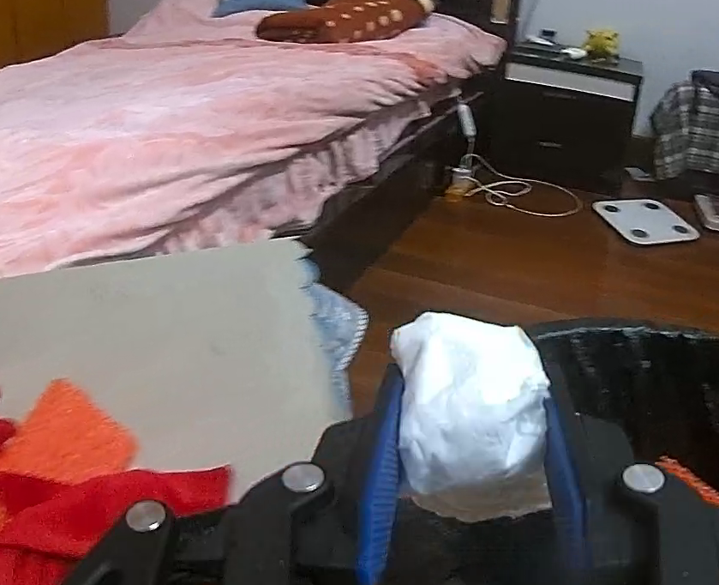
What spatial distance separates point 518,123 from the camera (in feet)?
5.805

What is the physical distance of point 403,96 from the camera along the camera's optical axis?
1.293 meters

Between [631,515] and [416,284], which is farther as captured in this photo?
[416,284]

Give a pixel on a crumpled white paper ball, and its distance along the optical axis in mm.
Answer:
[473,419], 107 mm

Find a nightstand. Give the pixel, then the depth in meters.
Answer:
[573,102], 1.628 meters

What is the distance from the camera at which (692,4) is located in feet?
4.984

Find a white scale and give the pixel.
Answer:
[646, 221]

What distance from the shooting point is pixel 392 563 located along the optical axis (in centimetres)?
20.2

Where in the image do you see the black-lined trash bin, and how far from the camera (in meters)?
(685, 368), 0.349 meters

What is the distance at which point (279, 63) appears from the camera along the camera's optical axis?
1177 mm

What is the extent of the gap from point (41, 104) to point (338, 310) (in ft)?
3.033

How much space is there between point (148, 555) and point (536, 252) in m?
1.478

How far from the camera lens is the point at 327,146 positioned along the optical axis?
3.587 ft

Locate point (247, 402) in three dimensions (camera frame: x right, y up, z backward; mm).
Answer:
(-73, -70, -328)

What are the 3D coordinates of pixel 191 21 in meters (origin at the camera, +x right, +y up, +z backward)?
(-0.818, 1.181, -2.080)

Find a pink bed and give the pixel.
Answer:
[169,117]

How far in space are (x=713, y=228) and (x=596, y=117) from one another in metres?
0.573

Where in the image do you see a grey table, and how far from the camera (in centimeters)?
[84,324], 39.4 centimeters

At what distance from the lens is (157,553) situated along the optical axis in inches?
2.66

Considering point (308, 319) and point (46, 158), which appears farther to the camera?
point (46, 158)

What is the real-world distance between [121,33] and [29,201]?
3179mm

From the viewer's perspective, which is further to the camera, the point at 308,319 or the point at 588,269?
the point at 588,269

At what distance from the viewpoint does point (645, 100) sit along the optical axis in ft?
5.935
